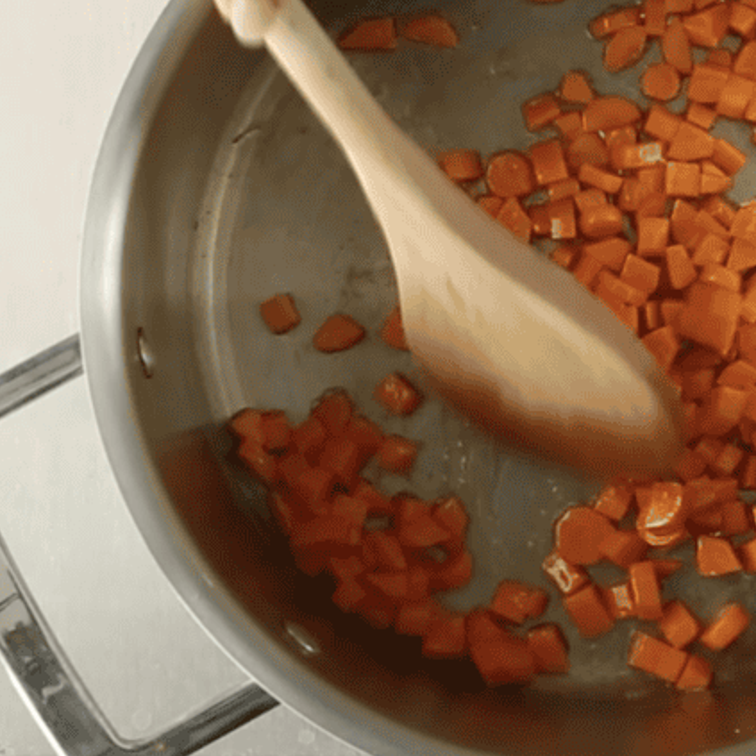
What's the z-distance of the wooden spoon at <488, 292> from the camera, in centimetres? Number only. 45.7
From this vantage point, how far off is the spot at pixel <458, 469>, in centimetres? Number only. 52.1
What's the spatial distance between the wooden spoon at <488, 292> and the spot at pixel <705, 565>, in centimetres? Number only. 11.3
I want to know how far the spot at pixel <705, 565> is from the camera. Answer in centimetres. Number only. 50.6
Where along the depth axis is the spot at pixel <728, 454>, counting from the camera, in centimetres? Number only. 50.6
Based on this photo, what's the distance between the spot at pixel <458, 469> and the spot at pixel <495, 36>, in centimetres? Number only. 13.0
